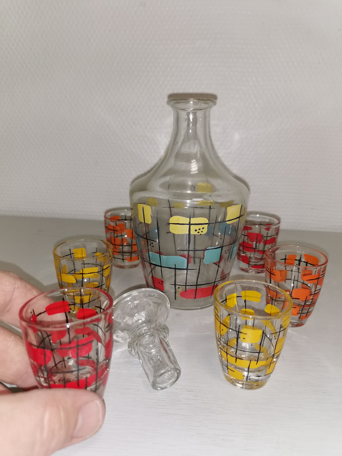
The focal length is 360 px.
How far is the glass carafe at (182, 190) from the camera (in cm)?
29.3
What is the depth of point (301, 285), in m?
0.25
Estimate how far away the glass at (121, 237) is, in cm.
36.9
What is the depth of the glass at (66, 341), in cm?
17.8
